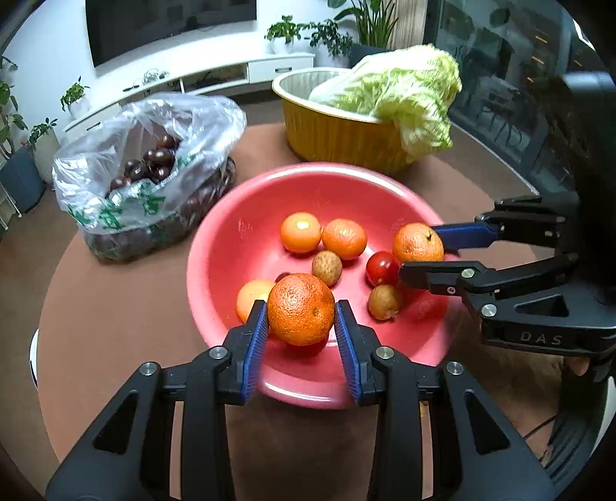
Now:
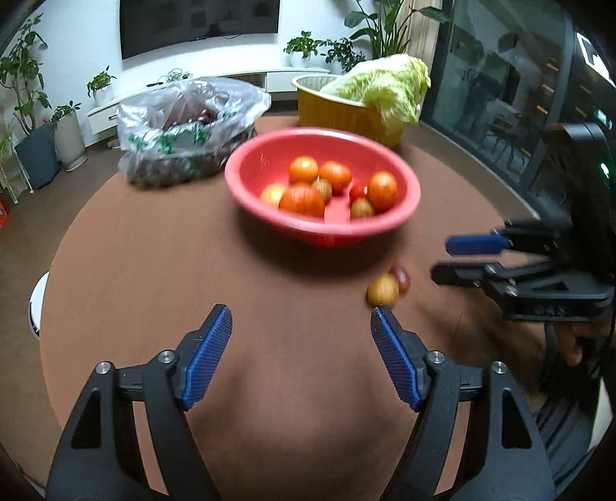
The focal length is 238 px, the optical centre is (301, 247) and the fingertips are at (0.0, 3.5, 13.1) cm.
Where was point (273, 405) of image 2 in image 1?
out of view
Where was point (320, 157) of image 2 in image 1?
[321, 208]
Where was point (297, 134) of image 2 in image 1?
[288, 176]
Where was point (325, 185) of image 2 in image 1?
[332, 259]
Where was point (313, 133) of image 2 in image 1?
[309, 171]
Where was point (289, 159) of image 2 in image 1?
[280, 217]
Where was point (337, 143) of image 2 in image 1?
[345, 185]
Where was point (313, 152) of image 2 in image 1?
[312, 202]
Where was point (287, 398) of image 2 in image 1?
out of view
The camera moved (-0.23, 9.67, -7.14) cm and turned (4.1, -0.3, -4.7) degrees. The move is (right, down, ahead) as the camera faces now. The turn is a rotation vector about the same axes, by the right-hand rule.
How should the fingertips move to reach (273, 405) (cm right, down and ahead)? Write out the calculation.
Match in image 1: out of view, so can't triangulate
Depth ≈ 13.3 cm
Right of the camera ≈ -1.8 cm
Down from the camera ≈ 10.6 cm
From the fingertips = (right, down, depth) - fingertips = (-1.8, 10.6, 13.3) - (0.0, 3.5, 13.1) = (-1.8, 7.1, 0.2) cm
Between the fingers? no
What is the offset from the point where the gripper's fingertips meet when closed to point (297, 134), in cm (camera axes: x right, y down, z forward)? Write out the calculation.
Match in image 1: (288, 176)
Lens distortion: too large to triangulate
Depth ≈ 28.2 cm
Right of the camera ≈ -0.4 cm
Down from the camera ≈ -14.4 cm
From the fingertips = (right, down, depth) - fingertips = (-0.4, -14.4, 28.2) - (0.0, 3.5, 13.1) = (-0.4, -17.9, 15.1) cm
Between the fingers? no
